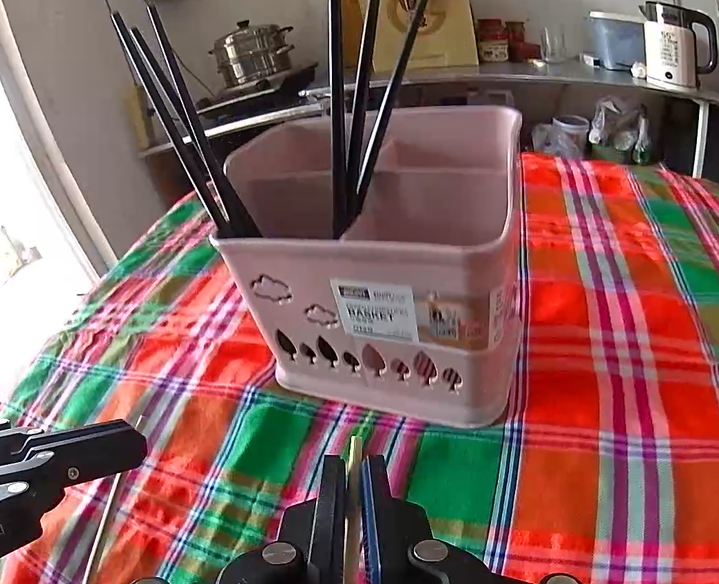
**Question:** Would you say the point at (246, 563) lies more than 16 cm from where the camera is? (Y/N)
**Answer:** N

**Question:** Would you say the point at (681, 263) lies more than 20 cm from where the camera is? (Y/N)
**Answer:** Y

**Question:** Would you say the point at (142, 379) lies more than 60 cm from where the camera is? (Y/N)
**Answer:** N

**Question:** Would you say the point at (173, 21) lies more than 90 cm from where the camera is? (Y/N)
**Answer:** Y

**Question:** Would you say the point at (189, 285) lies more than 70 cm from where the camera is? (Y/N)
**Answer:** N

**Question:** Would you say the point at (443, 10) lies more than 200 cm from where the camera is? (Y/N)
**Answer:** N

